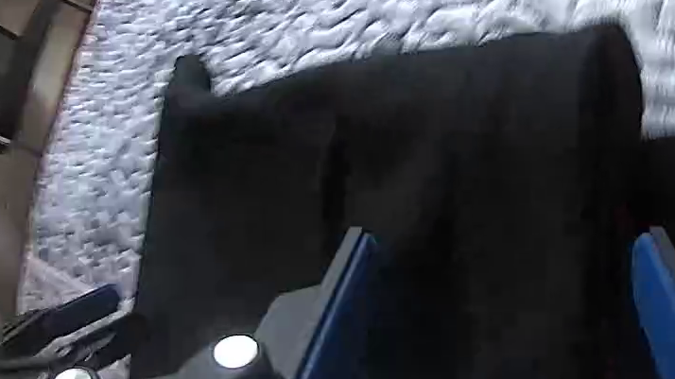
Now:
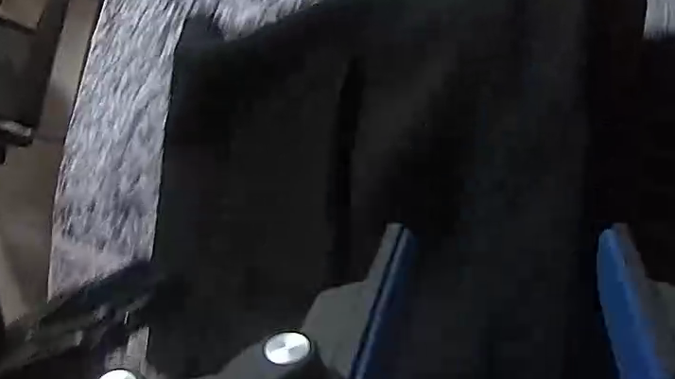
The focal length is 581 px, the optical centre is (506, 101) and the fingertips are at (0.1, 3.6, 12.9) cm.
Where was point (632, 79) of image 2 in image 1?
[627, 177]
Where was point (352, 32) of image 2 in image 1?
[344, 98]
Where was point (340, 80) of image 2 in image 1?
[328, 141]
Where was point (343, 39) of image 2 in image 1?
[334, 103]
